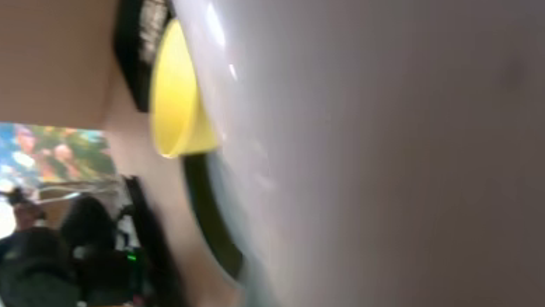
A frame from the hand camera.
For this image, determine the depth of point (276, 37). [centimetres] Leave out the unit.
8.0

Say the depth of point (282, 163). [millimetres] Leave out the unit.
85

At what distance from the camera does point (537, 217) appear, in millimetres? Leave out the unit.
82

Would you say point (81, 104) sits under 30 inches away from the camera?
no

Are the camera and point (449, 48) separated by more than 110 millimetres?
no

